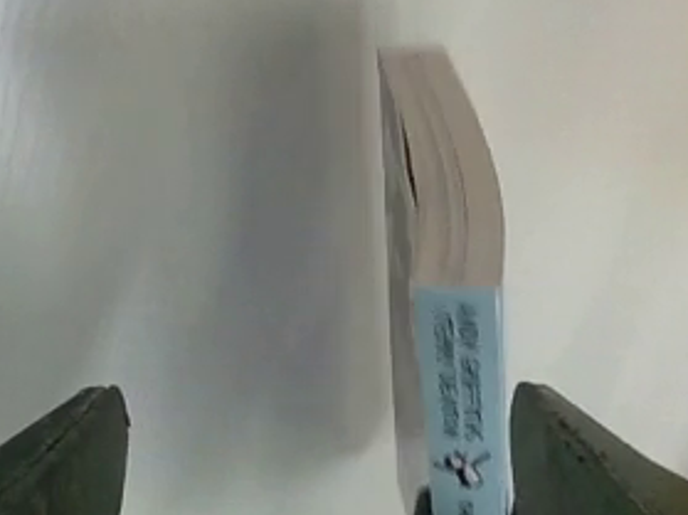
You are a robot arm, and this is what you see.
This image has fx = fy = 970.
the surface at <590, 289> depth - 50 centimeters
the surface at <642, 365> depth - 58 centimeters
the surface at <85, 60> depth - 26 centimeters
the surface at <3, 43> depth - 24 centimeters
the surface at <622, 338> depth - 55 centimeters
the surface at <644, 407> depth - 61 centimeters
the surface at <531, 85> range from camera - 40 centimeters
